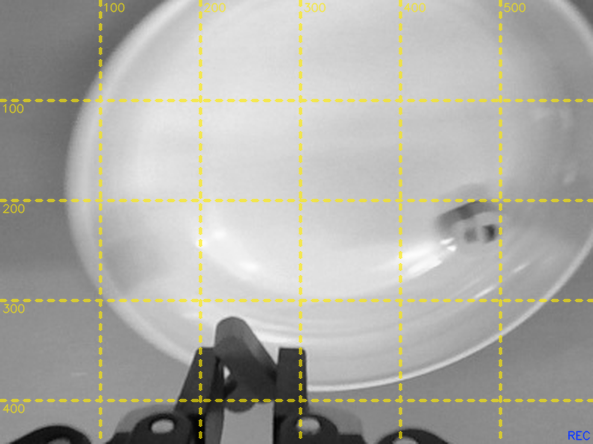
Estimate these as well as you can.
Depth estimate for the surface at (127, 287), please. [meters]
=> The camera is 0.230 meters from the surface at (127, 287).
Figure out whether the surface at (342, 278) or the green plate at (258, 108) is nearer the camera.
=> That would be the green plate at (258, 108).
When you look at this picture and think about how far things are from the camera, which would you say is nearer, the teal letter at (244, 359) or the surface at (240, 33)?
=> The teal letter at (244, 359), I think.
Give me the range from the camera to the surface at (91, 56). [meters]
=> The depth is 0.197 meters.
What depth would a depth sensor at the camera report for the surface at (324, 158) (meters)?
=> 0.225 meters, roughly.
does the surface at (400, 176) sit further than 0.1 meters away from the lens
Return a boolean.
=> true
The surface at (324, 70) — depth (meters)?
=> Looks like 0.202 meters.
